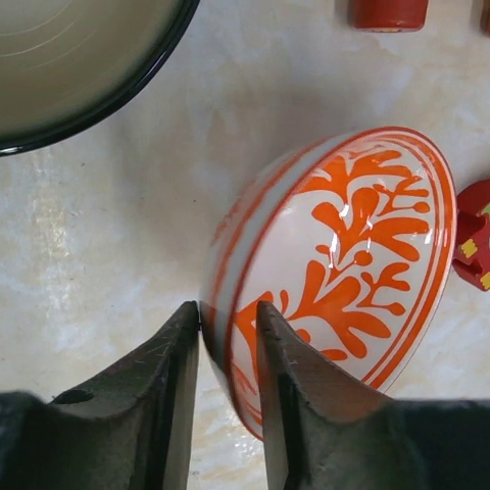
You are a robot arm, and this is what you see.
Operator: remaining end effector advance to the orange-patterned bowl located at (x=338, y=265) in centimeters? Round it. Tell me briefly.
Robot: Around 3 centimetres forward.
Operator: am I lined up on the orange-patterned bowl located at (x=338, y=265) to within 2 centimetres
Robot: Nope.
